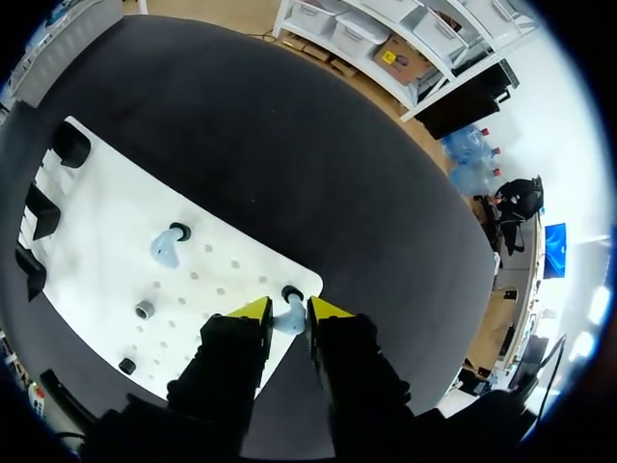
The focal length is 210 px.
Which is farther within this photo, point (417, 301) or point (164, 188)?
point (417, 301)

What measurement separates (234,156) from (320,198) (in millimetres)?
68

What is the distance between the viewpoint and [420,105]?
1.02m

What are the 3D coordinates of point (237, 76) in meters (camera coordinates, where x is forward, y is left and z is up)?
(0.139, 0.052, 0.130)

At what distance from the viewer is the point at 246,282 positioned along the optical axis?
121mm

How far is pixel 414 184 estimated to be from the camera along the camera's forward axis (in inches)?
6.97

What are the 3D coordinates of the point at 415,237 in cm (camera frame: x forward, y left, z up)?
(17.1, -11.3, -1.2)

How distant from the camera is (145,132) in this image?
114 mm

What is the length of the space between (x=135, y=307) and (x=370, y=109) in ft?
0.84

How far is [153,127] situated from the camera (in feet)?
0.38

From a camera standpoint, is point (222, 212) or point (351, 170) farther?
point (351, 170)

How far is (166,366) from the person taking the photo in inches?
3.86

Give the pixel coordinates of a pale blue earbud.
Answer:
[287,316]

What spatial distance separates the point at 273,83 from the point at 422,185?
17.7 centimetres

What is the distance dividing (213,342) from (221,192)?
95 mm

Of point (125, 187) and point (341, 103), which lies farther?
point (341, 103)

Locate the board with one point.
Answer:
[107,242]

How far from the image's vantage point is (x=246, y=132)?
0.14m

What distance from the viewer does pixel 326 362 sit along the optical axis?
0.206 feet
